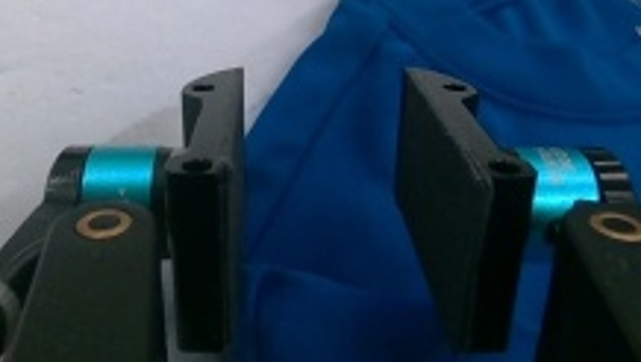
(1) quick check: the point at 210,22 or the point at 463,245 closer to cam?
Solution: The point at 463,245.
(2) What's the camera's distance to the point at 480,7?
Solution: It's 15.0 cm away.
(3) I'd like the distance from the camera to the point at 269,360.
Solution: Looks like 8.5 cm.
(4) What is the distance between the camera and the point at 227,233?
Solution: It's roughly 7.6 cm from the lens.
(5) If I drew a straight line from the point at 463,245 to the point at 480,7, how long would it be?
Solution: They're about 8.7 cm apart.
